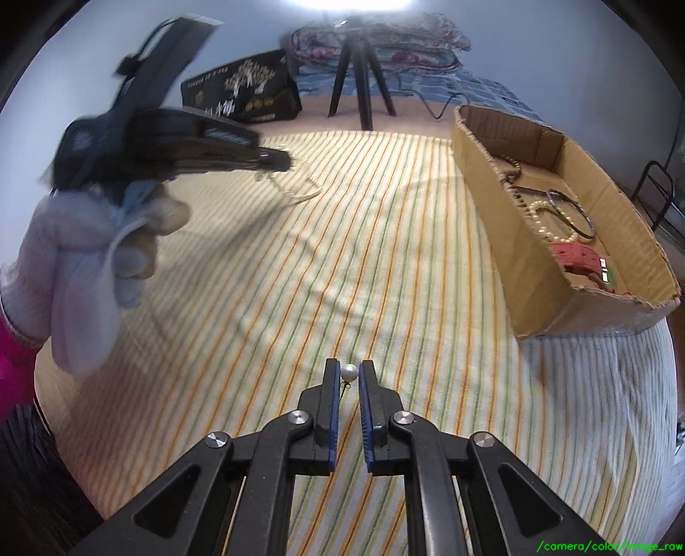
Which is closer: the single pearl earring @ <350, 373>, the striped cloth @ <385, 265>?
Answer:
The single pearl earring.
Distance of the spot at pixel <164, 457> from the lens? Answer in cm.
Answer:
Approximately 11.1 centimeters.
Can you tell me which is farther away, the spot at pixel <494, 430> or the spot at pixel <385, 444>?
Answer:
The spot at pixel <494, 430>.
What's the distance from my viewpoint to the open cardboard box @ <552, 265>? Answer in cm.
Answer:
Approximately 9.2 centimeters.
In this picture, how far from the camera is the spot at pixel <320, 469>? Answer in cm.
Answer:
Approximately 6.3 centimeters.
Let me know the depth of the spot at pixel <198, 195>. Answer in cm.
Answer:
Approximately 25.7 centimeters.
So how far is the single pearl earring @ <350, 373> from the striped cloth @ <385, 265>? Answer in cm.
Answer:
Approximately 8.3 centimeters.
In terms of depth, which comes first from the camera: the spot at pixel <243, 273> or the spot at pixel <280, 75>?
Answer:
The spot at pixel <243, 273>.
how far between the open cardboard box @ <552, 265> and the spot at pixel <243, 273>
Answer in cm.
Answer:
Approximately 19.0 centimeters.
